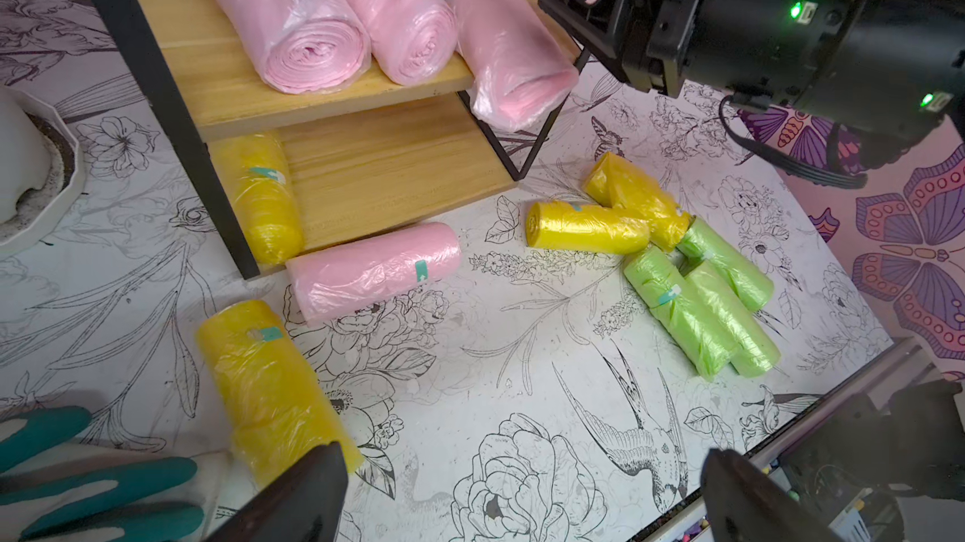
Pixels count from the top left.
Operator: Quick question: if the gripper goes left, does it move away from the yellow roll at x=281, y=414? Reply YES or NO.
Robot: NO
Operator: Which way should someone move the pale pink roll at x=300, y=29 so it appears centred left-to-right in the photo, with the camera unchanged?
Robot: Right
Operator: To reach the pale pink roll at x=300, y=29 in this image, which way should the yellow roll at x=281, y=414 go vertically?
Robot: Up
Operator: Will moving the gripper forward by 10 in overshoot the pale pink roll at x=300, y=29 at the fingertips? Reply YES or NO.
Robot: YES
